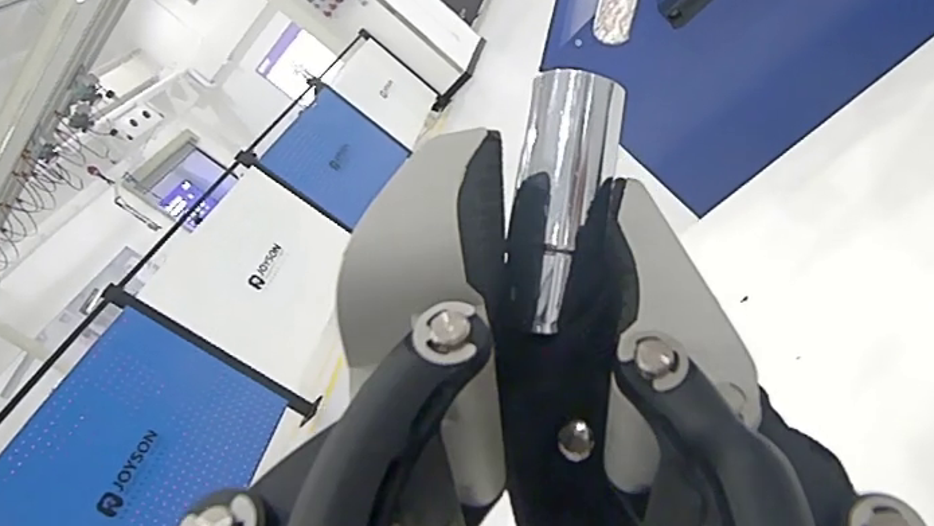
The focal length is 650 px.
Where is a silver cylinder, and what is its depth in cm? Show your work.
Pixel: (574, 109)
Opposite edges: (540, 334), (583, 71)
Span in the image = sqrt((583 - 540)**2 + (334 - 71)**2) = 266 px
Real span ~ 5.1 cm
Distance from the camera = focal length * real span / span in the image = 650 * 5.1 / 266 = 12.5 cm
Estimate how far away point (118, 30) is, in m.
6.023
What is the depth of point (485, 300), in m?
0.105
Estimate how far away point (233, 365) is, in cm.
336.6
